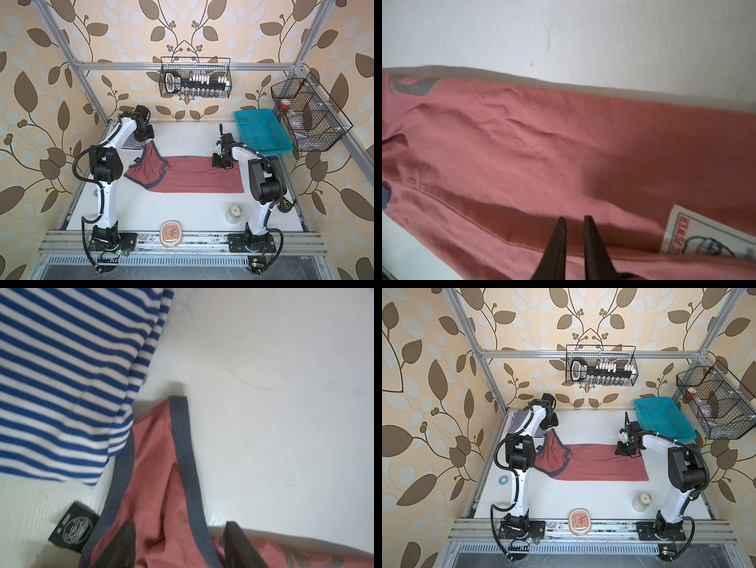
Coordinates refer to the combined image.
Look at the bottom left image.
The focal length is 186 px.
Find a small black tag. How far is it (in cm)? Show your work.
Location: (73, 527)
Endpoints: (60, 519), (88, 536)
Size in the image = √((88 - 60)² + (536 - 519)²) = 33 px
Physical size ≈ 3.3 cm
Distance from the camera = focal length × physical size / size in the image = 186 × 3.3 / 33 = 18.6 cm
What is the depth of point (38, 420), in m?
0.127
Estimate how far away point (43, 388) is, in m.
0.132
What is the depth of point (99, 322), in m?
0.138
